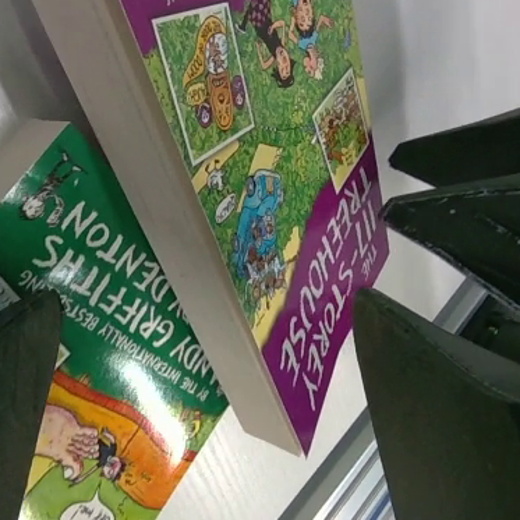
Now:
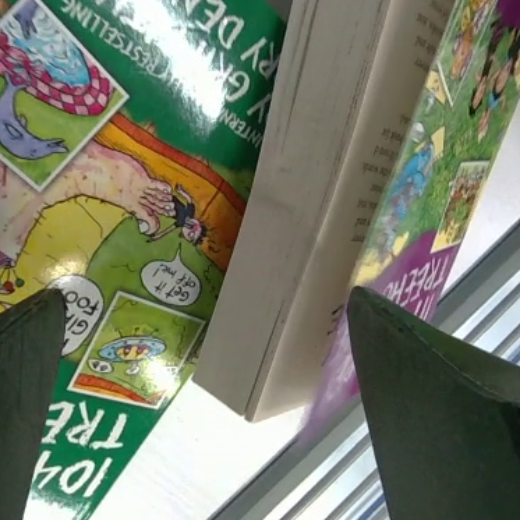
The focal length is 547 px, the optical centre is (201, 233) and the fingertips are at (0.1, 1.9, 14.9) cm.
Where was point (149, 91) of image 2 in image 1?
[88, 346]
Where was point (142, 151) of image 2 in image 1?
[76, 401]
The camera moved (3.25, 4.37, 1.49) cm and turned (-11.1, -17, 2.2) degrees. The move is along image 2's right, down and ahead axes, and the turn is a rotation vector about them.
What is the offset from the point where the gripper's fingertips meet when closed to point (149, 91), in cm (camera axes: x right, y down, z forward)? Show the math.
Same point in image 1: (88, 346)
Lens distortion: small
Corrected for the turn = (88, 346) rotated by (11.1, 17, -2.2) degrees = (255, 238)
Shift in y = 238 − 91 = 147 px
Pixels from centre = 238 − 233 = 5 px
Depth = (focal length × move down − pixels from centre × move ahead) ÷ shift = (547 × 4.37 − 5 × 1.49) ÷ 147 = (2390.39 − 7.45) ÷ 147 = 2382.94 ÷ 147 = 16.2 cm
Right of the camera = (x − centre x) × depth ÷ focal length = (149 − 201) × 16.2 ÷ 547 = -1.5 cm
Down from the camera = (y − centre y) × depth ÷ focal length = (91 − 233) × 16.2 ÷ 547 = -4.2 cm
Offset = (right, down, depth) − fingertips = (-1.5, -4.2, 16.2) − (0.1, 1.9, 14.9) = (-1.6, -6.1, 1.3) cm
Is that point where the fingertips would close? no
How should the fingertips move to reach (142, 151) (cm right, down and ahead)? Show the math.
Same point in image 1: (76, 401)
Lens distortion: small
Corrected for the turn = (76, 401) rotated by (11.1, 17, -2.2) degrees = (247, 289)
Shift in y = 289 − 151 = 138 px
Pixels from centre = 289 − 233 = 56 px
Depth = (focal length × move down − pixels from centre × move ahead) ÷ shift = (547 × 4.37 − 56 × 1.49) ÷ 138 = (2390.39 − 83.44) ÷ 138 = 2306.95 ÷ 138 = 16.7 cm
Right of the camera = (x − centre x) × depth ÷ focal length = (142 − 201) × 16.7 ÷ 547 = -1.8 cm
Down from the camera = (y − centre y) × depth ÷ focal length = (151 − 233) × 16.7 ÷ 547 = -2.5 cm
Offset = (right, down, depth) − fingertips = (-1.8, -2.5, 16.7) − (0.1, 1.9, 14.9) = (-1.9, -4.4, 1.8) cm
Is that point where the fingertips would close? no
